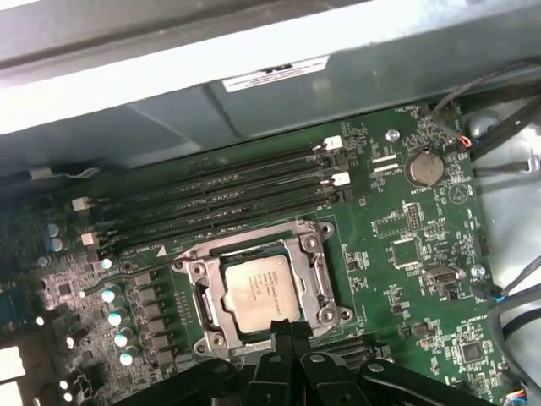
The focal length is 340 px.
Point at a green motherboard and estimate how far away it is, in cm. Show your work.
Location: (406, 255)
Edge pixels: (43, 308), (486, 249)
Size in the image = sqrt((486 - 43)^2 + (308 - 249)^2) = 447 px
Real size ≈ 28.5 cm
Depth = focal length * real size / size in the image = 340 * 28.5 / 447 = 21.7 cm
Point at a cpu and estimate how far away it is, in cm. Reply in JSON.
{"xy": [255, 292], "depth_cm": 20.5}
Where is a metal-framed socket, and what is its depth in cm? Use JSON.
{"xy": [314, 269], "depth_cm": 20.7}
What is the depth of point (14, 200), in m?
0.205
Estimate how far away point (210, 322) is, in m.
0.213
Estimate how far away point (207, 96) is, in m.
0.100
